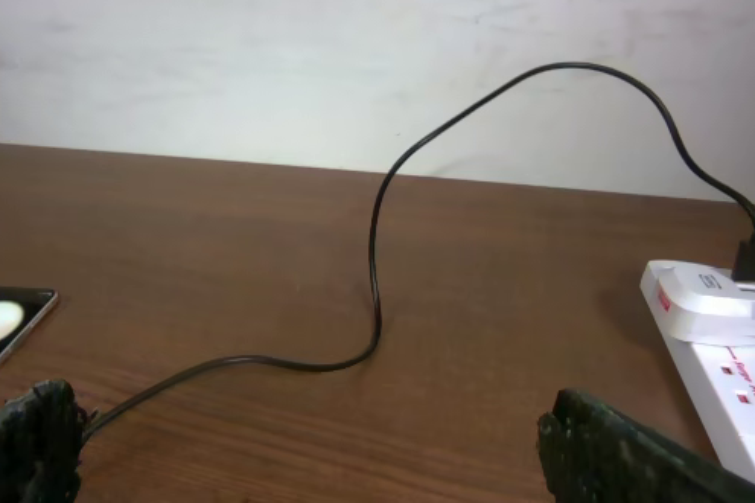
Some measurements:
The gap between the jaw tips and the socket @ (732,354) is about 332 mm.
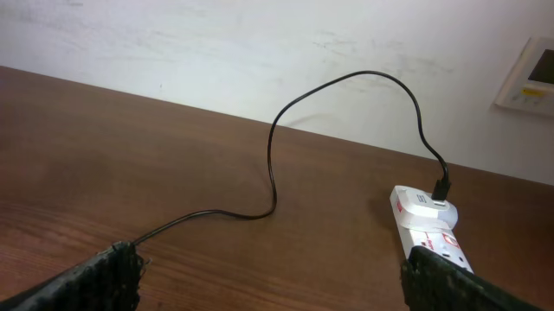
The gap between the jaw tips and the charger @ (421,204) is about 312 mm.
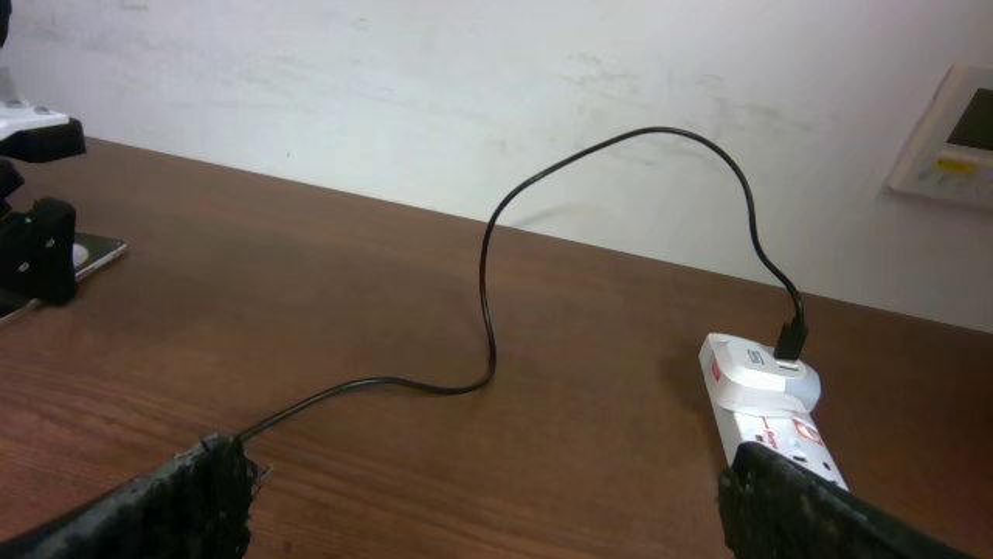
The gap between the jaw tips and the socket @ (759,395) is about 312 mm.
